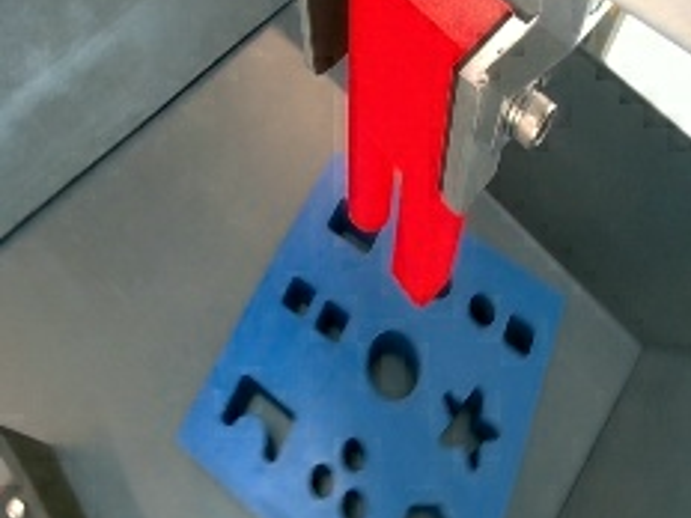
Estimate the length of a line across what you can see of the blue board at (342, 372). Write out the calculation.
True size ≈ 22.8 cm
Edges: (244, 316), (516, 471)
Apparent size = sqrt((516 - 244)^2 + (471 - 316)^2) = 313 px
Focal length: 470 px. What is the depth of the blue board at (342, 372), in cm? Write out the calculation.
Distance from the camera = focal length * true size / apparent size = 470 * 22.8 / 313 = 34.2 cm
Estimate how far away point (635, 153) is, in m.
0.372
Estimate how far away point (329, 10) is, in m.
0.145
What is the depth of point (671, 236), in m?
0.374
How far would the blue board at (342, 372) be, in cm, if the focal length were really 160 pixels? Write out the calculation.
Distance from the camera = focal length * true size / apparent size = 160 * 22.8 / 313 = 11.7 cm
